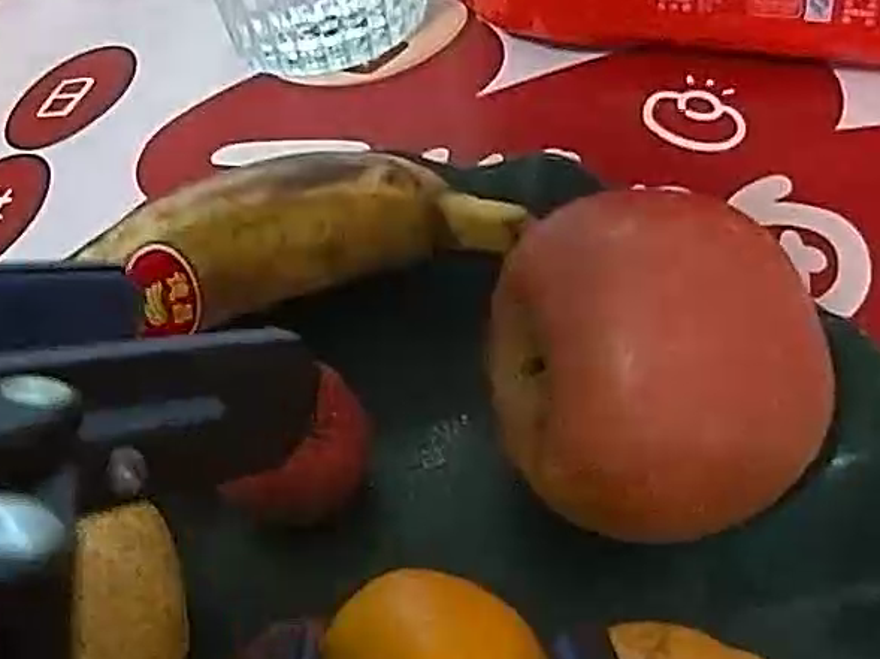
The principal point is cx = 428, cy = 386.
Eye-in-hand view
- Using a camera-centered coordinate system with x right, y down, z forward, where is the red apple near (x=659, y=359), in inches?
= (1.5, -0.4, 5.9)
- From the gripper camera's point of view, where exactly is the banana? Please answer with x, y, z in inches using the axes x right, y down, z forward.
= (-1.5, -1.5, 7.9)
